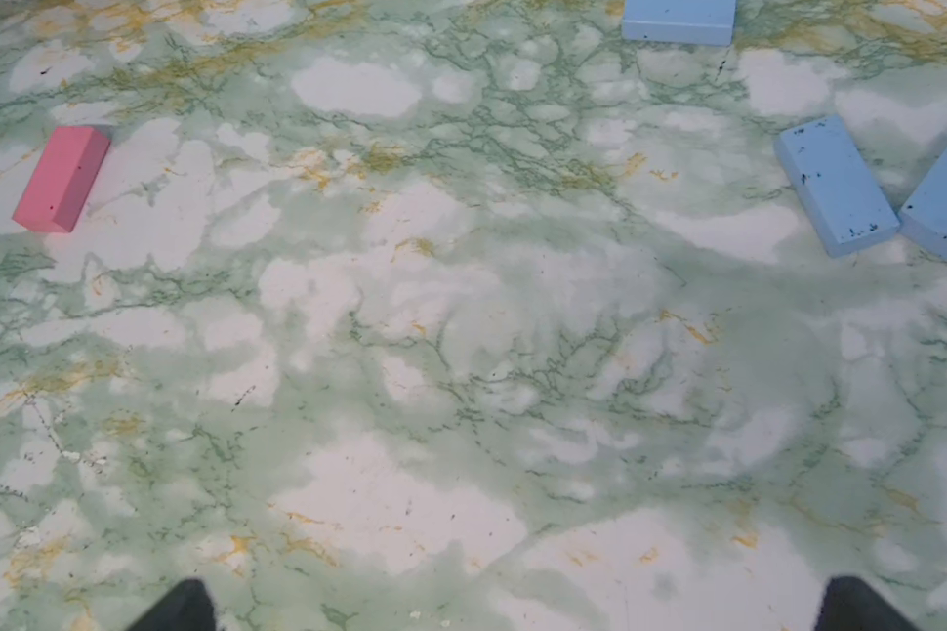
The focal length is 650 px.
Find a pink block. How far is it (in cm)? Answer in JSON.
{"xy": [77, 147], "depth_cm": 38.5}
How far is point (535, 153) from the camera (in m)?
0.35
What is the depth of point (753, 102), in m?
0.34
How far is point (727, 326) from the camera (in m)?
0.29
